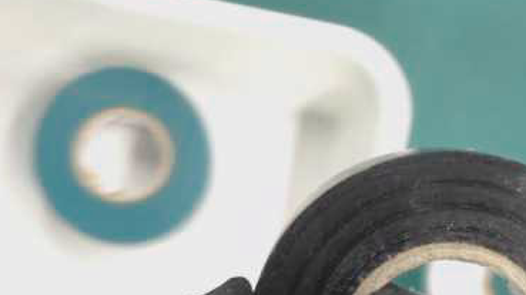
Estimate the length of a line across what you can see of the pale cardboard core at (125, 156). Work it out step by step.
Physical size ≈ 4.0 cm
Endpoints: (71, 156), (174, 156)
Size in the image = 174 − 71 = 103 px
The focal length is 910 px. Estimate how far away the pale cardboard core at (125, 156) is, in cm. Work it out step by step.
Depth = focal length × physical size / size in the image = 910 × 4.0 / 103 = 35.3 cm
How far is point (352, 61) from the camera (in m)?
0.342
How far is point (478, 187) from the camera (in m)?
0.139
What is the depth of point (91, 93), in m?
0.358
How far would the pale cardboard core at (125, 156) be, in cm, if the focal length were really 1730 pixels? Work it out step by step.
Depth = focal length × physical size / size in the image = 1730 × 4.0 / 103 = 67.2 cm
